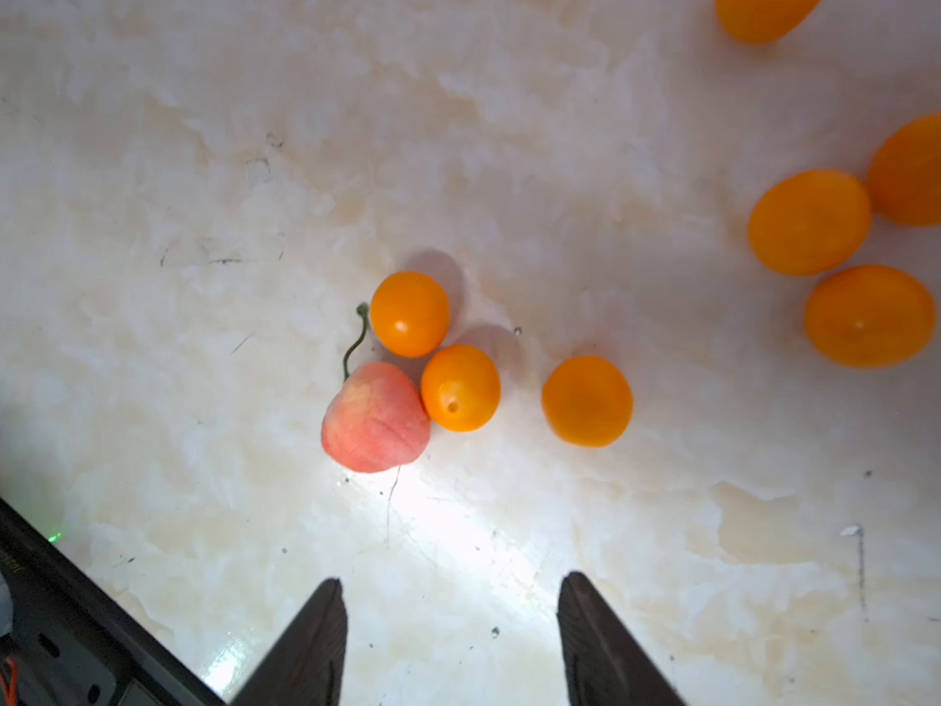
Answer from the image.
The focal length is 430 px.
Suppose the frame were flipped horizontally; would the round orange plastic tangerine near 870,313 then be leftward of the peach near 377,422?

yes

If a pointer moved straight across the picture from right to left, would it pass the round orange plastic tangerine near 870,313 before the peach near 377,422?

yes

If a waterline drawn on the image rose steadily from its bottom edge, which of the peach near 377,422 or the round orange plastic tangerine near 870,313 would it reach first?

the peach

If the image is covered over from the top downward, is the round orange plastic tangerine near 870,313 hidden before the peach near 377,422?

yes

